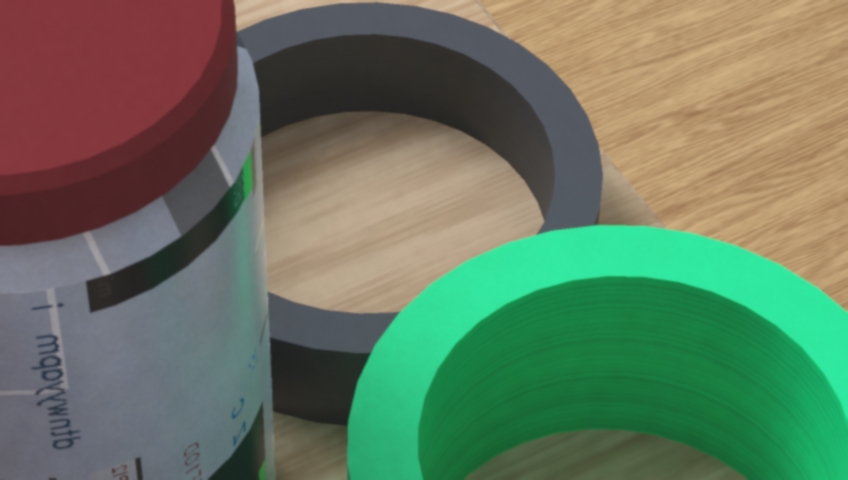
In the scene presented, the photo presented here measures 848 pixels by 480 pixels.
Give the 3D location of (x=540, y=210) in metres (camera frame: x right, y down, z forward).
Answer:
(0.025, -0.006, 0.530)

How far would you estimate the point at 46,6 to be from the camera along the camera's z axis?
368 mm

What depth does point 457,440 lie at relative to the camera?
0.471 m

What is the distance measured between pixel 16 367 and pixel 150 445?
3.3cm

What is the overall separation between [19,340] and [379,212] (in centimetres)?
17.0

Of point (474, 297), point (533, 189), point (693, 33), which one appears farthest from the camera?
point (693, 33)

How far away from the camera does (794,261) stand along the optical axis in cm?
171.2

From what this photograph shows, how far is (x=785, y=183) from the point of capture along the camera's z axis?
5.770ft

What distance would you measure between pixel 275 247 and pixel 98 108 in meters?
0.168

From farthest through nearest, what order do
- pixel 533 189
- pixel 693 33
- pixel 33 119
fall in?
pixel 693 33, pixel 533 189, pixel 33 119

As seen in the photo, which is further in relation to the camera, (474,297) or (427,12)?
(427,12)

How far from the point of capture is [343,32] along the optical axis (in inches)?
20.84

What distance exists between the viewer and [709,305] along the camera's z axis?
45.8 centimetres

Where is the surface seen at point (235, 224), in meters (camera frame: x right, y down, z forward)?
(-0.029, -0.002, 0.381)

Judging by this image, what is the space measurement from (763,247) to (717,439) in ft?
4.097

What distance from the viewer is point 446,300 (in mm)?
452

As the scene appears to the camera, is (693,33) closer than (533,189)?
No

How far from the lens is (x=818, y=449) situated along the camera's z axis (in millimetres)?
455

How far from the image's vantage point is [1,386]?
37.6 cm

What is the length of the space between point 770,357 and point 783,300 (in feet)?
0.037

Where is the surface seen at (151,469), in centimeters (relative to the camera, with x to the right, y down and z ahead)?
(-4.4, 3.7, 40.2)

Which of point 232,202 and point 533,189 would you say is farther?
point 533,189

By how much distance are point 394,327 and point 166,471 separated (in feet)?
0.198
